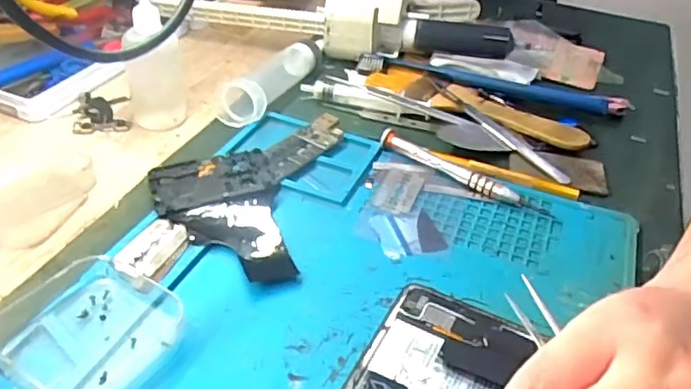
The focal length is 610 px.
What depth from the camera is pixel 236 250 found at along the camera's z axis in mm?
309

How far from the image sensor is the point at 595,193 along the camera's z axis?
1.219ft

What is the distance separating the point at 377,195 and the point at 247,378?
0.140m

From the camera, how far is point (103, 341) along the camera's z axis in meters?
0.257

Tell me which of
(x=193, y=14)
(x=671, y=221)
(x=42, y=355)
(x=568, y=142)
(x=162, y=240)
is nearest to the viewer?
(x=42, y=355)

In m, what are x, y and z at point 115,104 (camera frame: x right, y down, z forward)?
(-0.160, -0.062, 0.421)

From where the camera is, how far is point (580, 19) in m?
0.615

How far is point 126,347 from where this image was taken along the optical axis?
0.833 feet

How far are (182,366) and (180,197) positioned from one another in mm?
110

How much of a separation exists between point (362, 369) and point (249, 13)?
33.3cm

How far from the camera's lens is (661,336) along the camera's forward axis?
0.187m

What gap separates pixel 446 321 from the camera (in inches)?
10.76

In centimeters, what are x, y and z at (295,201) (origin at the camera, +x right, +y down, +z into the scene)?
(-2.8, 0.4, 34.5)

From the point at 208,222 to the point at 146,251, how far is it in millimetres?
34

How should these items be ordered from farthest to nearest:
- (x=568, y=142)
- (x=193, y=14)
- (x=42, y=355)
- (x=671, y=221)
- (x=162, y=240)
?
1. (x=193, y=14)
2. (x=568, y=142)
3. (x=671, y=221)
4. (x=162, y=240)
5. (x=42, y=355)

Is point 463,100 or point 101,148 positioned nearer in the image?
point 101,148

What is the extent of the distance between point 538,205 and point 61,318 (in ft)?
0.858

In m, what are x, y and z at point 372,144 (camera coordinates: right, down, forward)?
(0.017, -0.032, 0.391)

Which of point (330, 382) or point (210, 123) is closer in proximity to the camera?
point (330, 382)

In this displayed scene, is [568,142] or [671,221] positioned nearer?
[671,221]

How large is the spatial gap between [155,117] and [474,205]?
0.715ft

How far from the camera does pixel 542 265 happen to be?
1.051 ft

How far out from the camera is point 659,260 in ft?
1.076
